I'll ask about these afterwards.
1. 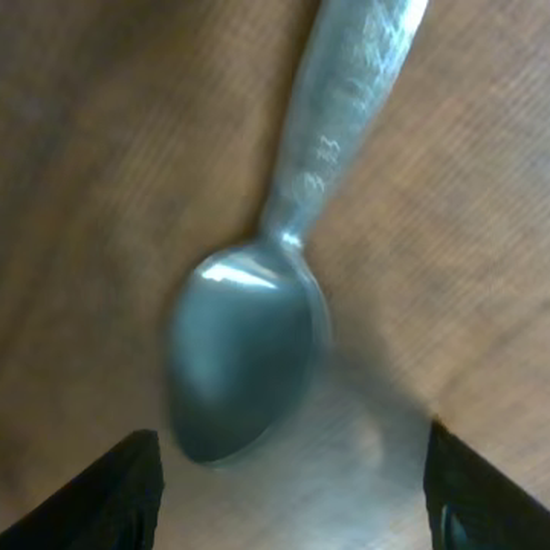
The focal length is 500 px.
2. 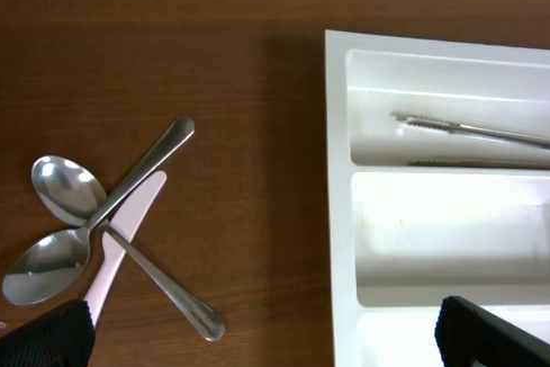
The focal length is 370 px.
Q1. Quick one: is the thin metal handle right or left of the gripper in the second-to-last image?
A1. right

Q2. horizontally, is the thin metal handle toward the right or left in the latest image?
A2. left

